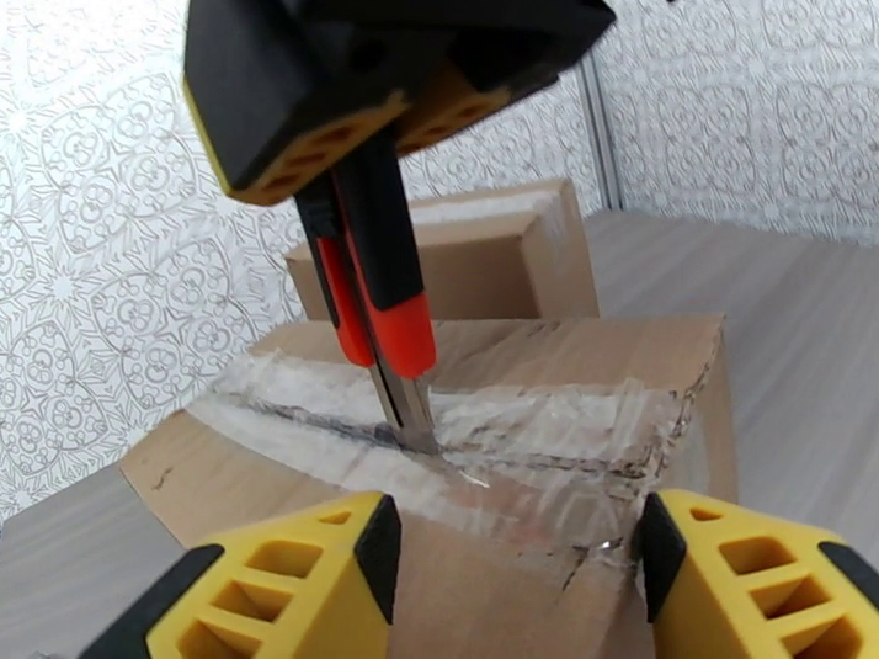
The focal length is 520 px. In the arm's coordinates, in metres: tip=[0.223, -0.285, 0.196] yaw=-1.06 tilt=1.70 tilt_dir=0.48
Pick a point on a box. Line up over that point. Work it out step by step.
Box: at (516, 239)
Where the gripper would land: (527, 522)
Gap right in the picture ≈ -0.003 m
Gap up in the picture ≈ 0.249 m
Picture right, in the arm's axes = (cos(yaw), sin(yaw)) = (cos(-1.06), sin(-1.06)) = (0.489, -0.872)
Picture up, in the arm's axes = (-sin(yaw), cos(yaw)) = (0.872, 0.489)
Move = gap right × picture right + gap up × picture up = -0.003 × (0.489, -0.872) + 0.249 × (0.872, 0.489) = (0.216, 0.124) m
New position = tip + move = (0.223, -0.285) + (0.216, 0.124) = (0.439, -0.161) m
Distance to move = √(0.216² + 0.124²) = 0.249 m
Lined up before moving (within 0.02 m)? 0.249 ≥ 0.02, so no
